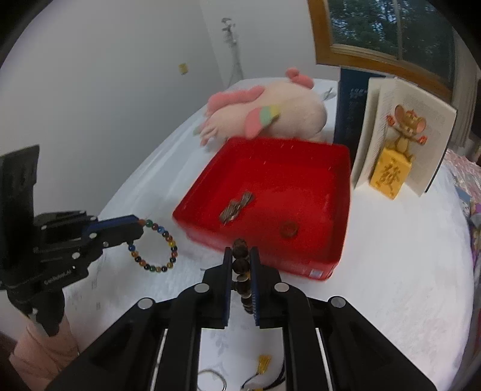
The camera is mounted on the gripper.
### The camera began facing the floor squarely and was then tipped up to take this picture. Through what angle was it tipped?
Around 44 degrees.

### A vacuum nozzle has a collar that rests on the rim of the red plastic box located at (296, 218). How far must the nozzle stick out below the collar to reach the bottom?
Around 6 centimeters.

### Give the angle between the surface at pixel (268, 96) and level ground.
Around 37 degrees.

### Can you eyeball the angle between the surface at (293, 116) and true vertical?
Around 16 degrees.

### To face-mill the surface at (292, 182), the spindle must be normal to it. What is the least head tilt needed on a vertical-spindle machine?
Around 0 degrees.

